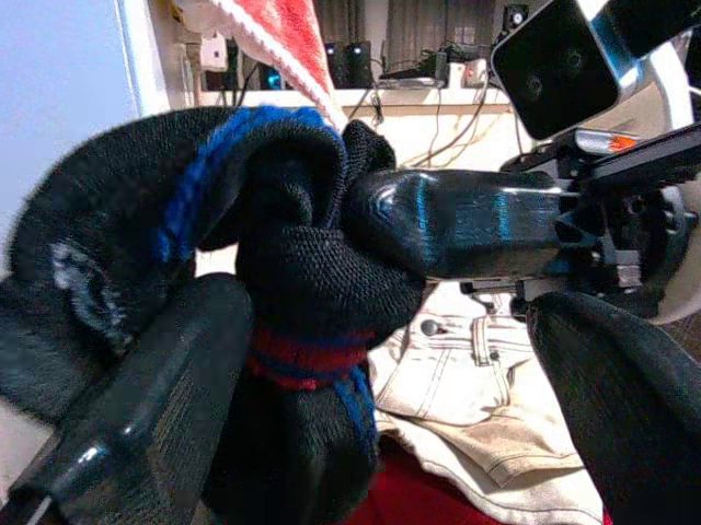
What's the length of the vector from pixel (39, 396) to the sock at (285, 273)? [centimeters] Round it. About 4 cm.
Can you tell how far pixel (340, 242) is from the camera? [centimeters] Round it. 9 cm or so.
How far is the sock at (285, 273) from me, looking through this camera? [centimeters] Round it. Looks like 9 cm.
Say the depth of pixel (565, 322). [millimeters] It's about 87 mm away.
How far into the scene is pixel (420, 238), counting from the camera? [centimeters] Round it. 9 cm.
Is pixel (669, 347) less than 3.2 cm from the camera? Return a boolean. False
